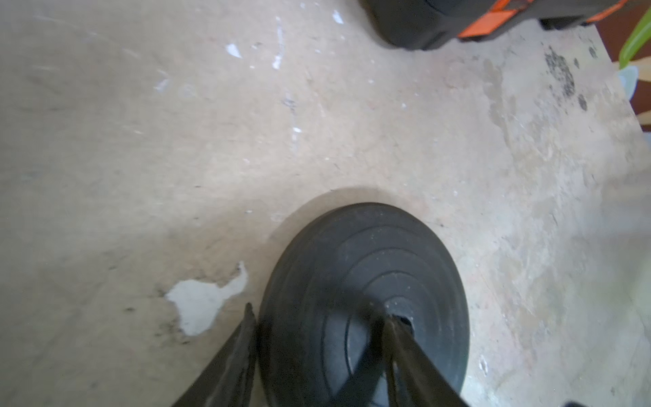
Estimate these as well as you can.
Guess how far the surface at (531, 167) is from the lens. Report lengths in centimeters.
19.9 cm
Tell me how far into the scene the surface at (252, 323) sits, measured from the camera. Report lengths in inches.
3.5 in
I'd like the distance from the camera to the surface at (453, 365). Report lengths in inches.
4.3 in
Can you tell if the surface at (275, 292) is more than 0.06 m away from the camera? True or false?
True
